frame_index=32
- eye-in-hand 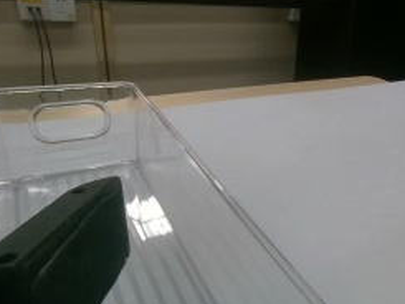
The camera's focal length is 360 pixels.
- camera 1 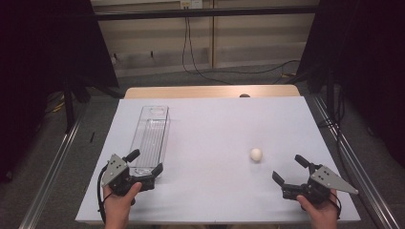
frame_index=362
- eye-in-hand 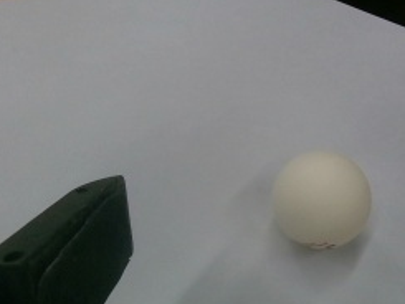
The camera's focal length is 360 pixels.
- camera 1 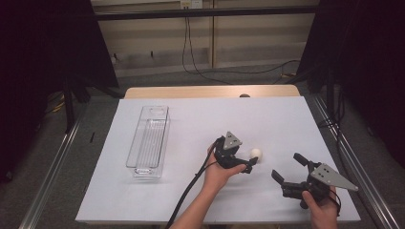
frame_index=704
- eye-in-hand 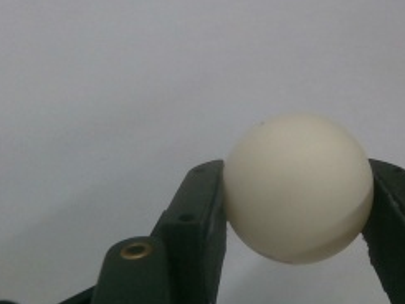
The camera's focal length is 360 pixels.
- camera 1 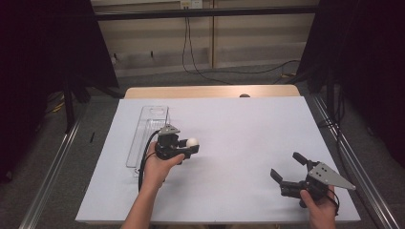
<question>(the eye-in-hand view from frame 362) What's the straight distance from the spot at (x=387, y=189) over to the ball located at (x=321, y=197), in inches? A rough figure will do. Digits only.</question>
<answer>3</answer>
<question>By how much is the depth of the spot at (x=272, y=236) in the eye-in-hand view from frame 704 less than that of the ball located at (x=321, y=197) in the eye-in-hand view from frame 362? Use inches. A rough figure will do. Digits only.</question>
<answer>2</answer>
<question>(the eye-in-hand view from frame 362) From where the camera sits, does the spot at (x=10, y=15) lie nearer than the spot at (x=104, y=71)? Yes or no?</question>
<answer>No</answer>
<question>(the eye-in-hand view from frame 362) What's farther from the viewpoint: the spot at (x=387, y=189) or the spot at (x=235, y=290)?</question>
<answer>spot at (x=387, y=189)</answer>
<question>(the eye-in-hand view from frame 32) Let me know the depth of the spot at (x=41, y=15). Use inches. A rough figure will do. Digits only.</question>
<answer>54</answer>
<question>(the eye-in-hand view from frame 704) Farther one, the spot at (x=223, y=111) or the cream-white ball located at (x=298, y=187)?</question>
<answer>spot at (x=223, y=111)</answer>
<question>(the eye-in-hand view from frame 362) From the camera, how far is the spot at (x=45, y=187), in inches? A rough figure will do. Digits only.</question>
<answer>7</answer>
